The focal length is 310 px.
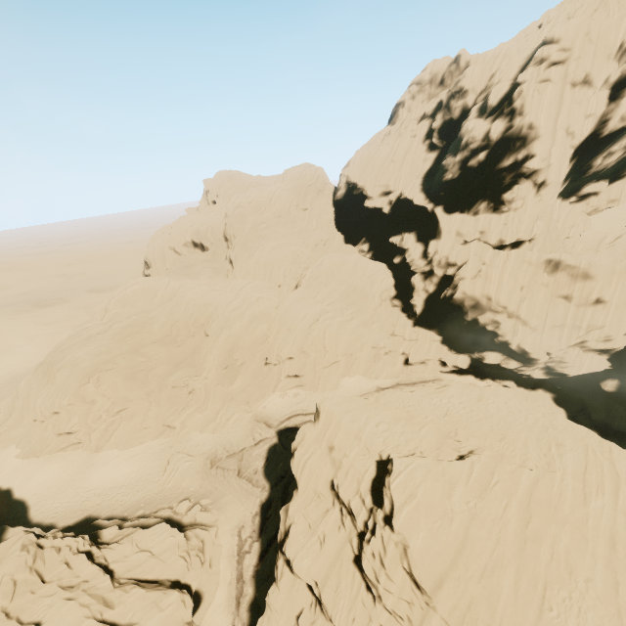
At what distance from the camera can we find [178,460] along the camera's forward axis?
1286 inches

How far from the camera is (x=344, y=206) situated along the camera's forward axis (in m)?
58.3

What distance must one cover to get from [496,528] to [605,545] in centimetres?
719

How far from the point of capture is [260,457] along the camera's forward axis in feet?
110

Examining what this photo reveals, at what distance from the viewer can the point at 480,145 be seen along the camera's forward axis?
35.0m

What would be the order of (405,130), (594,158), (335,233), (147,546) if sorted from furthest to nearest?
1. (335,233)
2. (405,130)
3. (594,158)
4. (147,546)

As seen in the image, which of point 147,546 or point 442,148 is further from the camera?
point 442,148

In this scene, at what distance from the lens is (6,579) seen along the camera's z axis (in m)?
14.5

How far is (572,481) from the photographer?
19438 mm

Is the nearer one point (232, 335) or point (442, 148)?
point (232, 335)

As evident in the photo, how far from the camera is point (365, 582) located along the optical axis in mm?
16922

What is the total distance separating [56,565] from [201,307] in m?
29.4

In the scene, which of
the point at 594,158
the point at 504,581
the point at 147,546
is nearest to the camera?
the point at 504,581

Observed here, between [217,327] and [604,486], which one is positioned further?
[217,327]

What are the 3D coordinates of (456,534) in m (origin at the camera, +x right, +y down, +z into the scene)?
(7.04, 10.89, 15.38)

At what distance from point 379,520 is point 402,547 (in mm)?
1624

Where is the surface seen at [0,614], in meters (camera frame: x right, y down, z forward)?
(-13.74, 13.26, 13.76)

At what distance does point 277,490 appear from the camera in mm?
29969

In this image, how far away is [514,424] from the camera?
25344mm

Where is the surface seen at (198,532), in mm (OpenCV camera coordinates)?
(-8440, 16125, 22984)

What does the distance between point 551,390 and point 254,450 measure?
38060mm

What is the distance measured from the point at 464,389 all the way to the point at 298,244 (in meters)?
34.9

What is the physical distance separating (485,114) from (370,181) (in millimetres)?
18744
